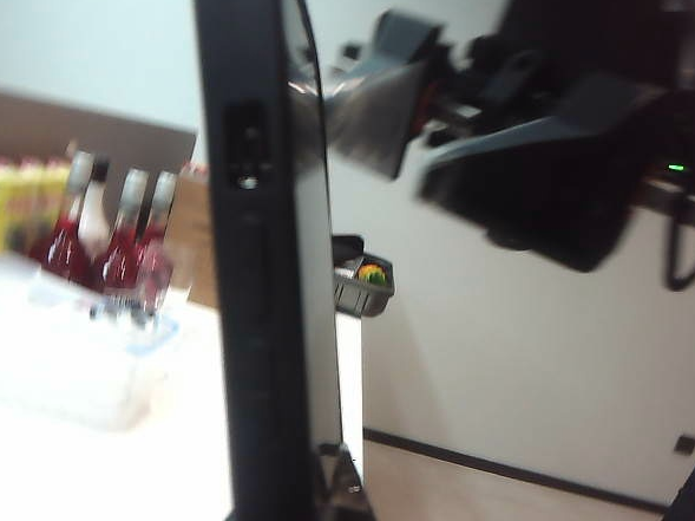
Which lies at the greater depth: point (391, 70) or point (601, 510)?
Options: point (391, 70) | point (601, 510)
point (601, 510)
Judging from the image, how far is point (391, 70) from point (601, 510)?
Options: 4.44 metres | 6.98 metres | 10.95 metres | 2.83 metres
2.83 metres
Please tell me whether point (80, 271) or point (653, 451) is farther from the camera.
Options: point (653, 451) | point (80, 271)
point (653, 451)
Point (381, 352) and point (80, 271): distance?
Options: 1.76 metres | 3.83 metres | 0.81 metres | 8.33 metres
1.76 metres
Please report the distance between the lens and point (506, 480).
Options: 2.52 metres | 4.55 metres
2.52 metres
